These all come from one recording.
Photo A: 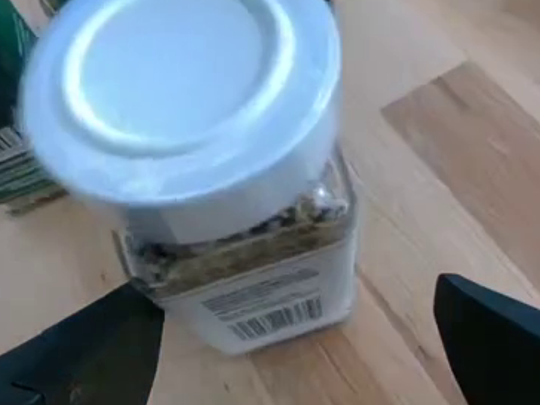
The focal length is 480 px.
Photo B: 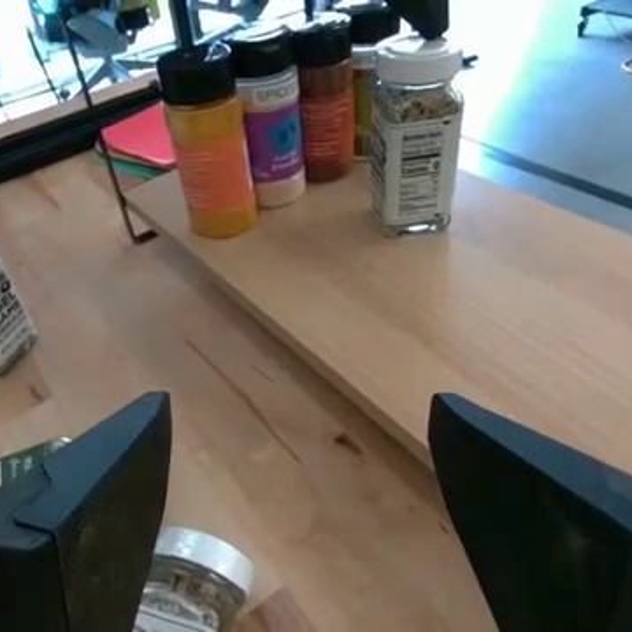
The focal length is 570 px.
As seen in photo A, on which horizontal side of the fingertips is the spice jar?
left
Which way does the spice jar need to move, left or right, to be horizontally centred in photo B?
left
